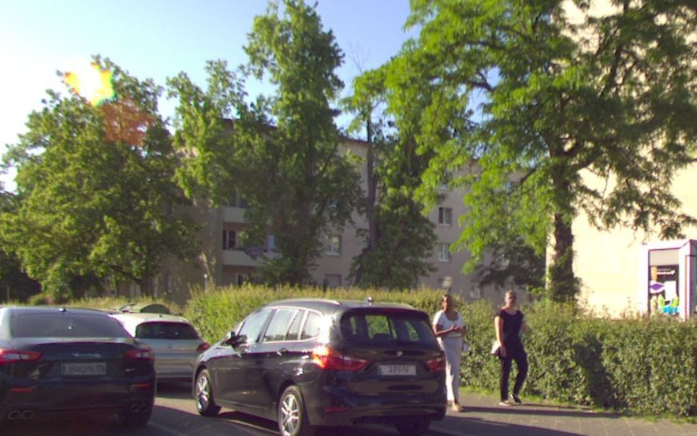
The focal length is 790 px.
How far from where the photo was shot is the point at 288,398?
28.7 ft

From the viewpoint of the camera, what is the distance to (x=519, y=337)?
1158cm

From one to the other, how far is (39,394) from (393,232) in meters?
33.3

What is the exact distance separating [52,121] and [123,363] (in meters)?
46.7

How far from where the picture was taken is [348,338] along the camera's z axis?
27.2 ft

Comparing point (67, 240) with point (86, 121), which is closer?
point (67, 240)

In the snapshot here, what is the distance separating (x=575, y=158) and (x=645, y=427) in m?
6.31

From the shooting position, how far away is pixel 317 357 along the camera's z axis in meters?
8.42

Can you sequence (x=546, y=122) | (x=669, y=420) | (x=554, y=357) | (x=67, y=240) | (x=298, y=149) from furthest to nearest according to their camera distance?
(x=67, y=240), (x=298, y=149), (x=546, y=122), (x=554, y=357), (x=669, y=420)

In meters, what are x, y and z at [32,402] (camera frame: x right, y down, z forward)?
(-2.93, 1.69, 7.61)

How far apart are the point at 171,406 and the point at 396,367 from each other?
7.80ft

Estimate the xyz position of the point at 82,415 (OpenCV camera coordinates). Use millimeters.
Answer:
(-2544, 1858, 7777)

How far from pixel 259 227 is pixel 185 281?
13.8m

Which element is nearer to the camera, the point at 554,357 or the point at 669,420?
the point at 669,420

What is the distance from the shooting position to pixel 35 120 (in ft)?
197

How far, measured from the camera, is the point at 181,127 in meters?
44.9

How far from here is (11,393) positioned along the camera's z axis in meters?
7.59

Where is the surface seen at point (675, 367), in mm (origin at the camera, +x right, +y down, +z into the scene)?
(4290, 1900, 9821)

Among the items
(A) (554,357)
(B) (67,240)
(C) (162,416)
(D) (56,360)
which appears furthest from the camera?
(B) (67,240)

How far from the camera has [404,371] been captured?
8.45 m

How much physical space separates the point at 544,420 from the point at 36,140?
56.9 meters

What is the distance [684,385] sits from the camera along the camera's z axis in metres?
9.68

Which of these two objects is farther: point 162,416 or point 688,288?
point 688,288
